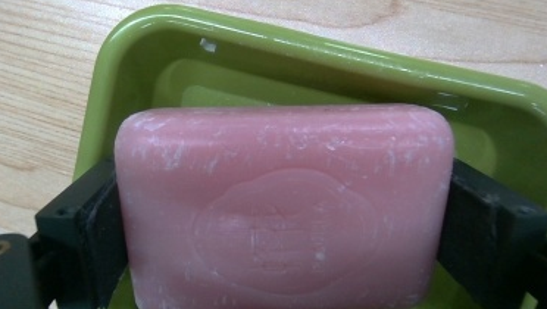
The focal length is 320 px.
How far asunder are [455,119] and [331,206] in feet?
0.180

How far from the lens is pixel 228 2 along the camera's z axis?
11.3cm

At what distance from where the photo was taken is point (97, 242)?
6.2 cm

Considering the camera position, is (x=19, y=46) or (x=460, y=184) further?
(x=19, y=46)

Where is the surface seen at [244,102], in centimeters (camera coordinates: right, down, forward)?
(-1.0, -1.8, 10.7)

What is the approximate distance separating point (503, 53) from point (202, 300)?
12.4 centimetres

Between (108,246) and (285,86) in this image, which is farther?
(285,86)

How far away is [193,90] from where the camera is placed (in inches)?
4.19

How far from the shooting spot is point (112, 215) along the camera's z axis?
0.225 ft

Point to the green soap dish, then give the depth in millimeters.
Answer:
(330,61), 74 millimeters

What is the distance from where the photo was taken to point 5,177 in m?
0.121

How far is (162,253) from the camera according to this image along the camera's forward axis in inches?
2.84

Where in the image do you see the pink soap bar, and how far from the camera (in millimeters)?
[281, 206], 69 millimeters

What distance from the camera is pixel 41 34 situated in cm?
11.7

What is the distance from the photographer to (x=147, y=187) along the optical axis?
0.219 ft

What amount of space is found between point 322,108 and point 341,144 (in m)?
0.011

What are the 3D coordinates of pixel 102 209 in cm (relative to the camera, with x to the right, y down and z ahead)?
(-3.6, 1.1, 6.4)

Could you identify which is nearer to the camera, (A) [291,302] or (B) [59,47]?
(A) [291,302]

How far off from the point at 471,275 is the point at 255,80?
77 millimetres
